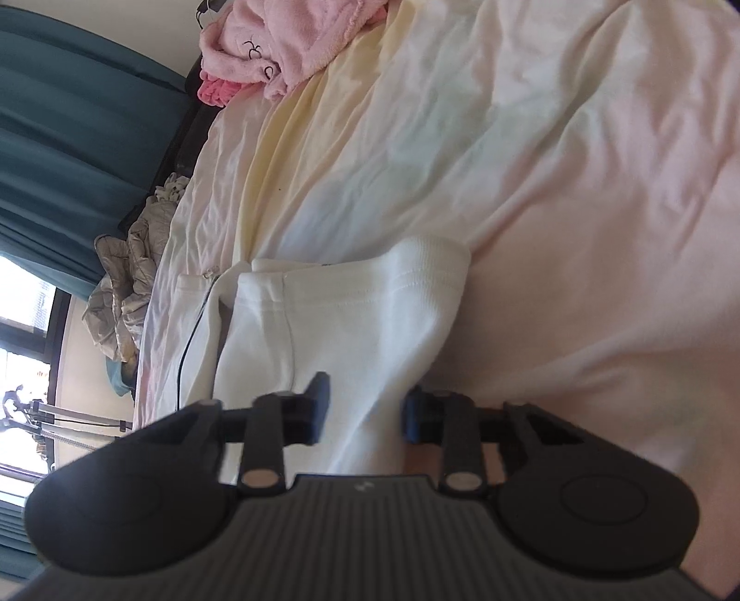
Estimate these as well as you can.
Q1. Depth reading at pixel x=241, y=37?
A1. 0.447 metres

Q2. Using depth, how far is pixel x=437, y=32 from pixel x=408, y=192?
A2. 0.153 metres

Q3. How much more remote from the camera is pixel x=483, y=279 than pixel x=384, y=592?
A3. 0.126 metres

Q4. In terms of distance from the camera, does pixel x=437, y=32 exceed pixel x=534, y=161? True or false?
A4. True

